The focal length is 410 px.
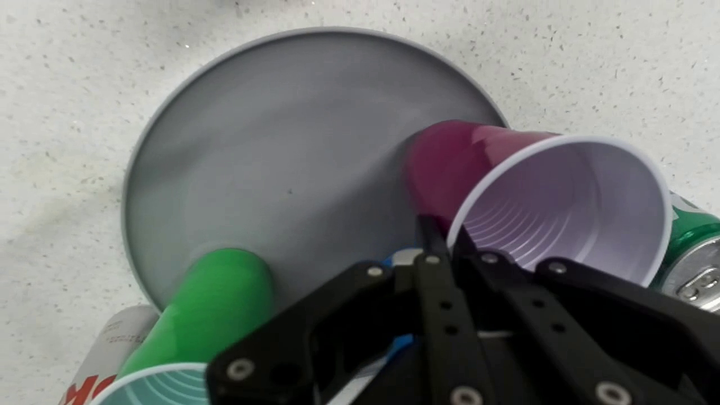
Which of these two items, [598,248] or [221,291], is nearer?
[598,248]

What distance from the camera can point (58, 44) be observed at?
215 millimetres

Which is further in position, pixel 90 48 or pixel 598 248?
pixel 90 48

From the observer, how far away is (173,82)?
0.757 ft

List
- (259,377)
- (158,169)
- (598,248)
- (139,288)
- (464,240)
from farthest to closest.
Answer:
(139,288), (158,169), (598,248), (464,240), (259,377)

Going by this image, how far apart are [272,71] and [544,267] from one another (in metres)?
0.180

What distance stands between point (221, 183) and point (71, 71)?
97 mm

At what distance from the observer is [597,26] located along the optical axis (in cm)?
25.1

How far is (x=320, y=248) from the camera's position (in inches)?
11.36

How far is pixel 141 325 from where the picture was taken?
0.882 feet

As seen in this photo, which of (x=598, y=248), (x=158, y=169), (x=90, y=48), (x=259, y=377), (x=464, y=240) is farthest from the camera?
(x=158, y=169)

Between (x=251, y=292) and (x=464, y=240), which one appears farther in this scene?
(x=251, y=292)

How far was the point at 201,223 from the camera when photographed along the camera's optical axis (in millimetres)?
267

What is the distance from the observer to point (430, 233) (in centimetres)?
15.0

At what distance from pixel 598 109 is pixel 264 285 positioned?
248 mm

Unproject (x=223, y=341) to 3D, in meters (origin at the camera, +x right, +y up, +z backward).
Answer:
(-0.066, -0.065, -0.194)

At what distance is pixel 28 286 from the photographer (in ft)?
0.896

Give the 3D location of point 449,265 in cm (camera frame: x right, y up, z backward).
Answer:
(2.7, -1.9, -12.7)

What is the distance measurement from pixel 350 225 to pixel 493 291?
179mm

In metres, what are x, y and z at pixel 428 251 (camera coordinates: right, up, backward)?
(0.022, -0.016, -0.138)

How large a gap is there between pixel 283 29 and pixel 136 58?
3.15 inches

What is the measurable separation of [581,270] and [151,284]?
0.260 meters

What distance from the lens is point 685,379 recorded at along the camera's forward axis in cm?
9.2
